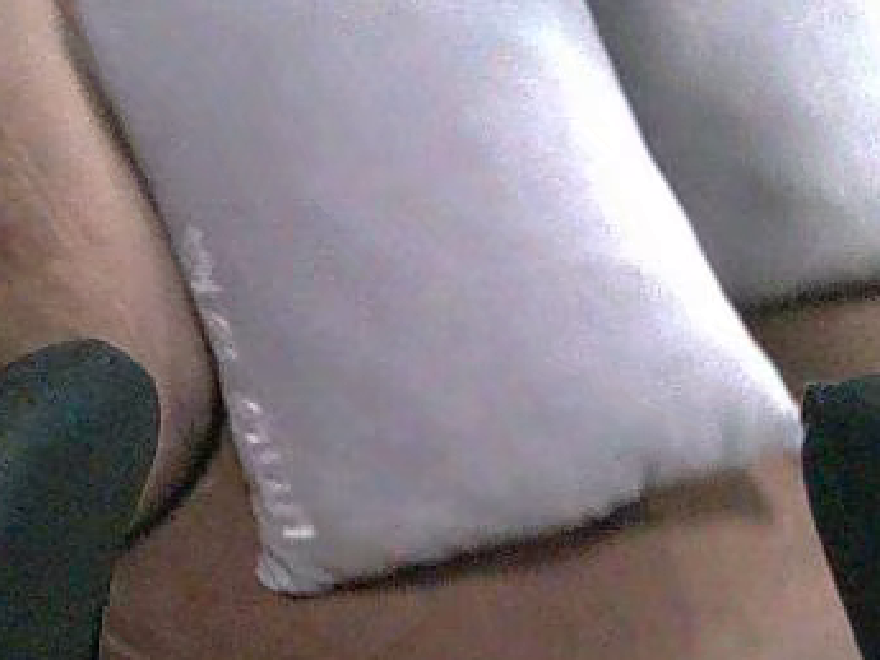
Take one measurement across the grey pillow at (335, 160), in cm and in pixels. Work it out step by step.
Real size: about 23.1 cm
Endpoints: (166, 221), (606, 64)
Size in the image = sqrt((606 - 166)^2 + (221 - 64)^2) = 467 px
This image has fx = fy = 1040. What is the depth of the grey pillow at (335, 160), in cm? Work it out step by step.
Depth = focal length * real size / size in the image = 1040 * 23.1 / 467 = 51.4 cm
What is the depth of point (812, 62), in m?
0.562
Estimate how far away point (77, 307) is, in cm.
47.1
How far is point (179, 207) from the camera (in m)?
0.521
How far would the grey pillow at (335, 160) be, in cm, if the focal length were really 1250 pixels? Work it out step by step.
Depth = focal length * real size / size in the image = 1250 * 23.1 / 467 = 61.8 cm
